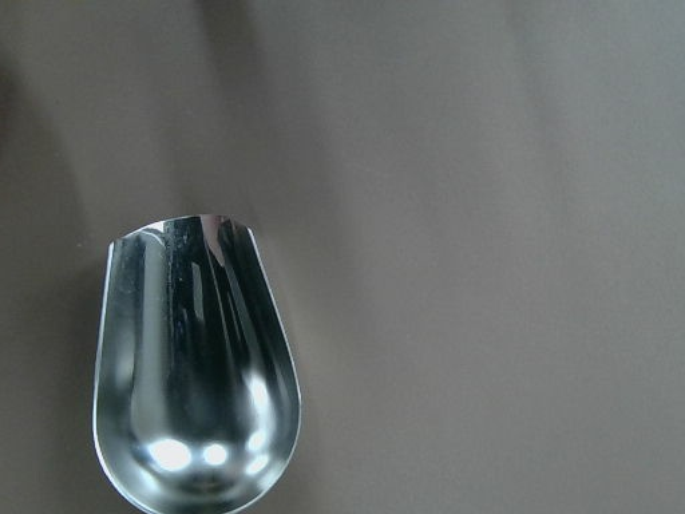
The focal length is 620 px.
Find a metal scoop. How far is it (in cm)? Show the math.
Pixel: (197, 394)
Edges: (94, 429), (297, 429)
Span in pixels = 297 - 94 = 203 px
Real span ≈ 9.6 cm
Depth = focal length × real span / span in pixels = 620 × 9.6 / 203 = 29.3 cm
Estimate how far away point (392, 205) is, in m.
0.326
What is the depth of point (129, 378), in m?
0.295
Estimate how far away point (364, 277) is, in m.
0.328
